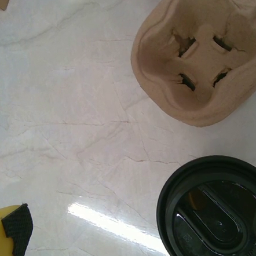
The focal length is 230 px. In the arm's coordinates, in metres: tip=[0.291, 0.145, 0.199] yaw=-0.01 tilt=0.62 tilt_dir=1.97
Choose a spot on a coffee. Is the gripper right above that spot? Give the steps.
Coffee: at (220, 219)
Spot straight below the gripper: (170, 190)
Gap right in the picture ≈ 0.032 m
Gap up in the picture ≈ -0.018 m
Picture right, in the arm's axes = (cos(yaw), sin(yaw)) = (cos(-0.01), sin(-0.01)) = (1.000, -0.010)
Picture up, in the arm's axes = (-sin(yaw), cos(yaw)) = (0.010, 1.000)
Move = gap right × picture right + gap up × picture up = 0.032 × (1.000, -0.010) + (-0.018) × (0.010, 1.000) = (0.032, -0.018) m
Target = tip + move = (0.291, 0.145) + (0.032, -0.018) = (0.323, 0.127) m
Distance to move = √(0.032² + (-0.018)²) = 0.037 m
Lined up (within 0.02 m)? 0.037 ≥ 0.02, so no
